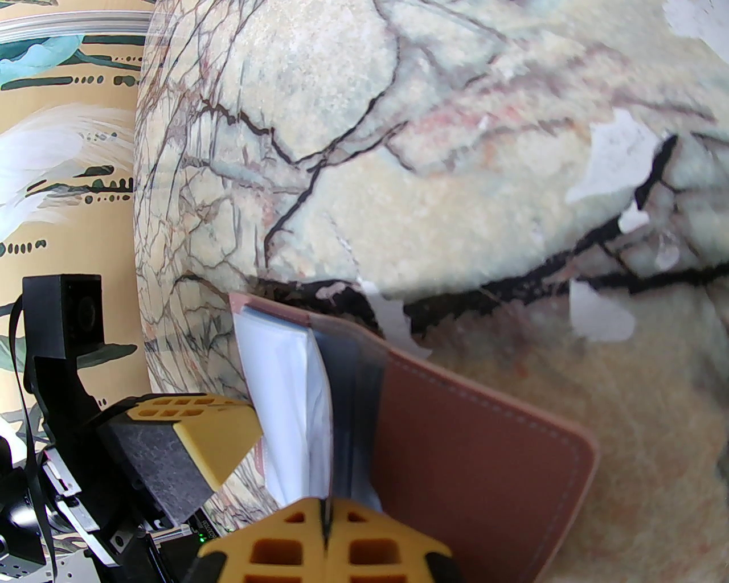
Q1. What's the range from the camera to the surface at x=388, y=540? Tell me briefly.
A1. Around 2.6 inches.

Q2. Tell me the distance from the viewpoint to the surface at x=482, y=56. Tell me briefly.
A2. It's roughly 2.7 inches from the lens.

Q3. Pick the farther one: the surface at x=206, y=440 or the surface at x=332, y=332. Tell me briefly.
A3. Looks like the surface at x=206, y=440.

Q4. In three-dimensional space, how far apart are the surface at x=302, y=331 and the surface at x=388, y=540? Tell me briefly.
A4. approx 2.8 inches

